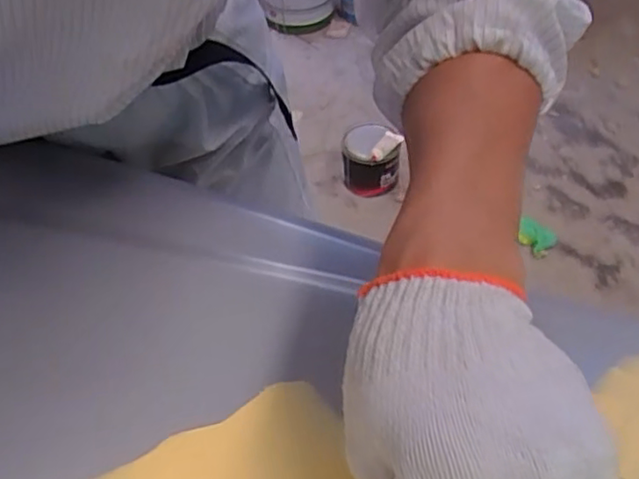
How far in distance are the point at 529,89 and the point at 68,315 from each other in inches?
12.20

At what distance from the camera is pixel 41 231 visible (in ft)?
1.567

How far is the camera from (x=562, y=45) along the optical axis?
31.6 cm

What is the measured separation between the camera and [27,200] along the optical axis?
51.0 cm

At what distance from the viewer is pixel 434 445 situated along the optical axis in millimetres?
188

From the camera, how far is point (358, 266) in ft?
1.352

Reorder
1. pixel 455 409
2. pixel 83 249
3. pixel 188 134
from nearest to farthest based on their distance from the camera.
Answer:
pixel 455 409, pixel 83 249, pixel 188 134

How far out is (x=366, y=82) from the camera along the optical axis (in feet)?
6.949

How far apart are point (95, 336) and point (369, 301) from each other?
225 millimetres

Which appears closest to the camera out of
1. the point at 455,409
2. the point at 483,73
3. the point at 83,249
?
the point at 455,409

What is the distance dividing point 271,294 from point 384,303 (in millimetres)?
174

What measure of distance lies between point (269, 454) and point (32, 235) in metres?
0.271

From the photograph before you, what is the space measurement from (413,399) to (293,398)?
0.456 feet

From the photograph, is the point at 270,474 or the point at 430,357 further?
the point at 270,474

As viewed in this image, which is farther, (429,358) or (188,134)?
(188,134)

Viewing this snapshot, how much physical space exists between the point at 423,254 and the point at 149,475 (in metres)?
0.175

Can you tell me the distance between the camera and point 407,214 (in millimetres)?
264

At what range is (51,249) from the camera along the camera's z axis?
1.497 feet

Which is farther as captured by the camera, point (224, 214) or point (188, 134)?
point (188, 134)

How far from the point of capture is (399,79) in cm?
33.1

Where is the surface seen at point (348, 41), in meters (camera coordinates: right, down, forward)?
(0.102, -0.705, 2.220)

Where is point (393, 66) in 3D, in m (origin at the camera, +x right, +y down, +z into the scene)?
(0.040, -0.092, 0.333)

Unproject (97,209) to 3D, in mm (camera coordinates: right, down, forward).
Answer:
(-180, -25, 506)
